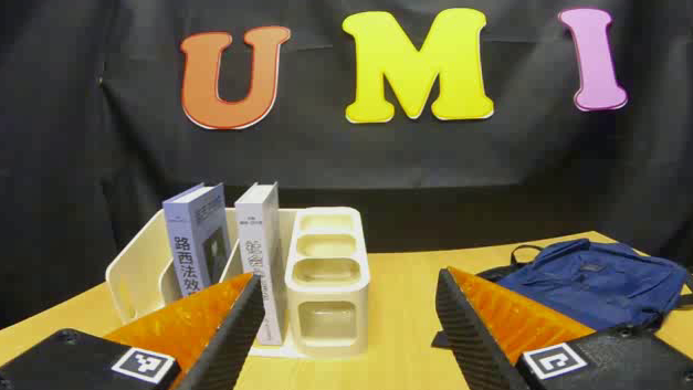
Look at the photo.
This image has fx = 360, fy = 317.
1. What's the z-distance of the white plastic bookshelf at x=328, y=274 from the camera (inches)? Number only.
17.8
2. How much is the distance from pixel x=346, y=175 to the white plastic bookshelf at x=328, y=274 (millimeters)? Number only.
398
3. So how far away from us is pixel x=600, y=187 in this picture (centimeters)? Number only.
69.3
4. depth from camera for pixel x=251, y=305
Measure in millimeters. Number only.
135
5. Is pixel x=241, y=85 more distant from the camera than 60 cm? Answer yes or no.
yes
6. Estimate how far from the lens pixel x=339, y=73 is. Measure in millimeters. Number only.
775
